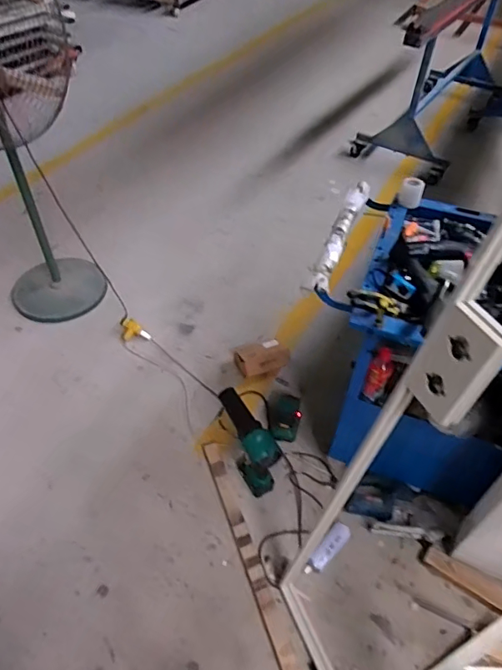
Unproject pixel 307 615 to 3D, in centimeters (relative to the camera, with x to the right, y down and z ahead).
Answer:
(16.3, 81.2, 139.8)

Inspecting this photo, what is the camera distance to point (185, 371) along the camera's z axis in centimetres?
200.3

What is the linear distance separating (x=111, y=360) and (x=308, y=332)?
855mm

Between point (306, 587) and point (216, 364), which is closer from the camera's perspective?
point (306, 587)

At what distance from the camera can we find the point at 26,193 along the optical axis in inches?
76.05

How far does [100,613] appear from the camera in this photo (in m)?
1.40

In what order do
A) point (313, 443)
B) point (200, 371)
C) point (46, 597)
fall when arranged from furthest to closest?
point (200, 371)
point (313, 443)
point (46, 597)

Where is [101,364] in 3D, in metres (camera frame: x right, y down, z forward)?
(-0.630, 0.124, 2.072)

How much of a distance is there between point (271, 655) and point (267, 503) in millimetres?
430

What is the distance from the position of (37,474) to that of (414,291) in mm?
1353

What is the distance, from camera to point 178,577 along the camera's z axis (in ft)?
4.81

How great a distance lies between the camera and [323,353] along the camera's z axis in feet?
7.03

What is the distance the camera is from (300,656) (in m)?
1.32

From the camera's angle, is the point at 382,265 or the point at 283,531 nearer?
the point at 382,265

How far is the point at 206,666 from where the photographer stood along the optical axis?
1.30 meters

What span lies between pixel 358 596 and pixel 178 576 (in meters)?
0.55

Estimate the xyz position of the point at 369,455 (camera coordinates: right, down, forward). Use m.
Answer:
(0.240, 0.243, 0.984)

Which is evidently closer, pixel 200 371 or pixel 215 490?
pixel 215 490

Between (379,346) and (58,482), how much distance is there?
115.4 cm

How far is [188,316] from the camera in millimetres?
2228

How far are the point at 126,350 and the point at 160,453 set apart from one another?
0.52 m

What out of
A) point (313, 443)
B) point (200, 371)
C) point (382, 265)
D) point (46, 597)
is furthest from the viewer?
point (200, 371)

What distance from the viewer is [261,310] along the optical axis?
2798mm
